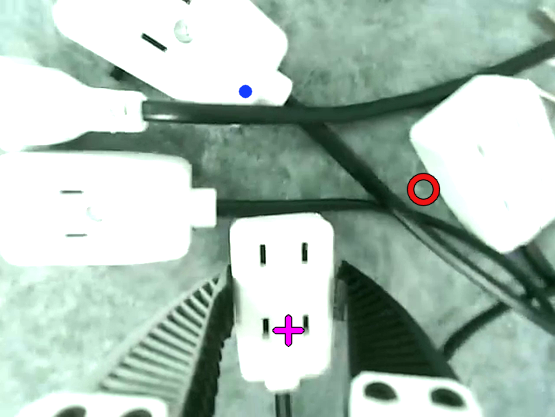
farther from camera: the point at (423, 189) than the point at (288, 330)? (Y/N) Y.
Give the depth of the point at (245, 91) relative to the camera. 10.4 cm.
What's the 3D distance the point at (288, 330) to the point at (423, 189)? 6.6 cm.
